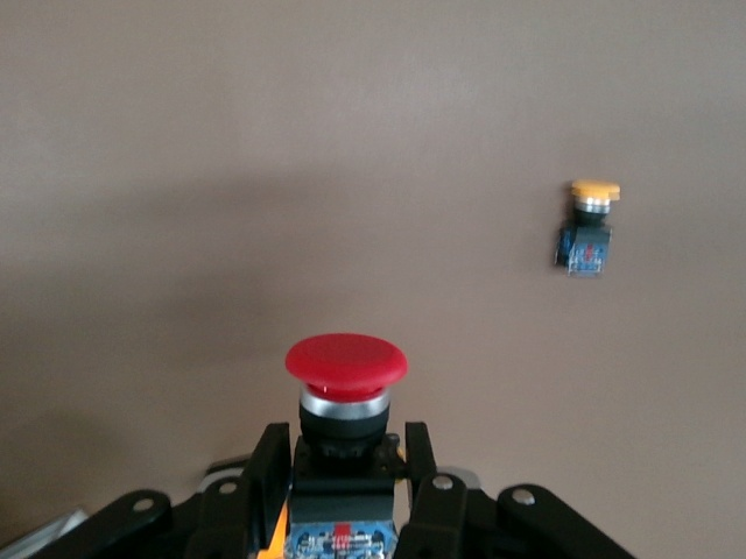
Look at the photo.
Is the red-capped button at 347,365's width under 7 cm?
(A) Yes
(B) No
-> A
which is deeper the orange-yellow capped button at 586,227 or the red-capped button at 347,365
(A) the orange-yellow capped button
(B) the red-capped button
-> A
